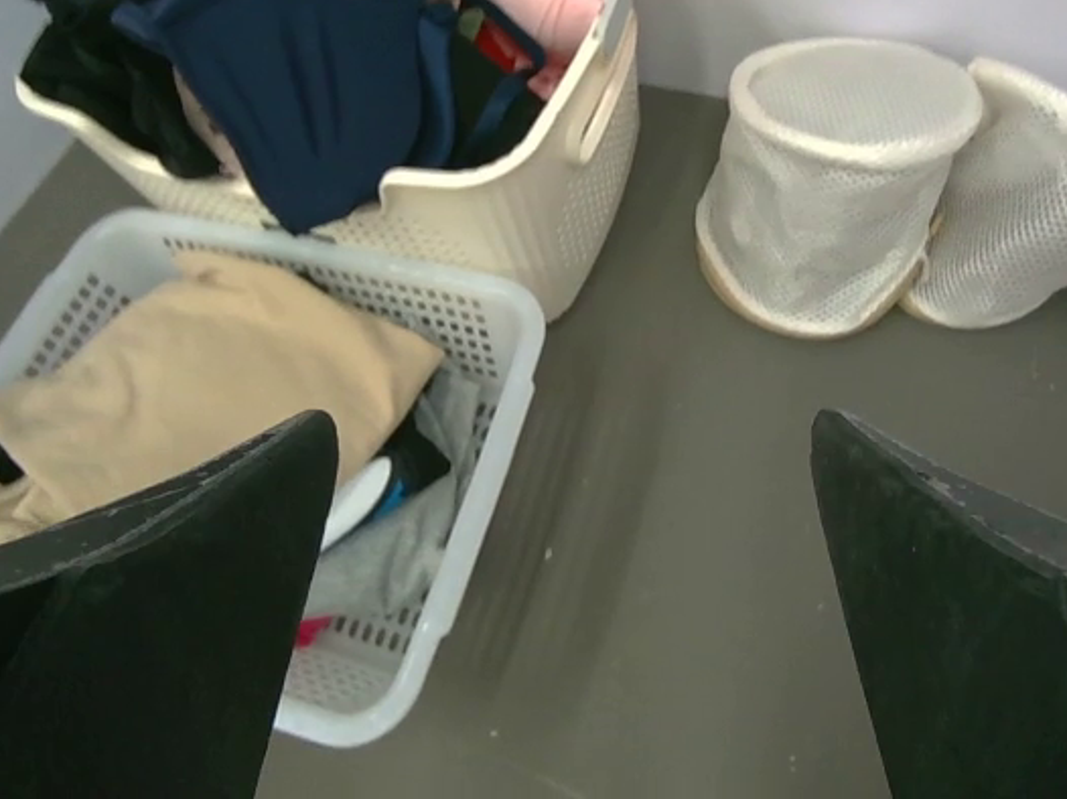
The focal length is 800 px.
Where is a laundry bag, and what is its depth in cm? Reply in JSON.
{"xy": [846, 128], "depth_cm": 47.3}
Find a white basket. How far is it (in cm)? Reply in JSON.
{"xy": [356, 682], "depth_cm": 44.5}
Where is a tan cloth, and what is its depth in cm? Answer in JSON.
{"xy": [234, 347], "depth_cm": 50.0}
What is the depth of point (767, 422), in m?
0.532
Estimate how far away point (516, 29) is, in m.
0.512
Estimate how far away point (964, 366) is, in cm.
53.5
